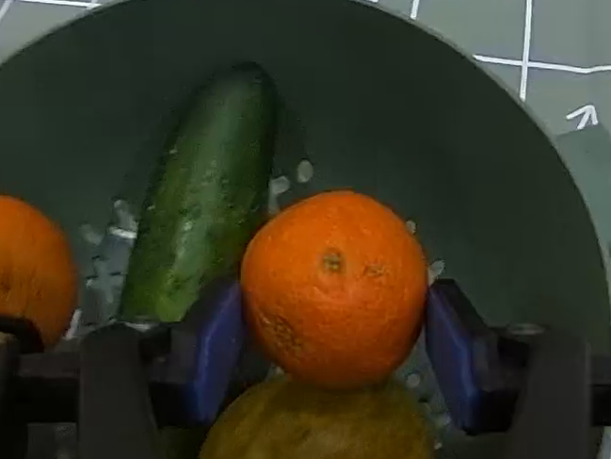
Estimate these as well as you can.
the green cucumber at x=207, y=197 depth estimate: 19.0cm
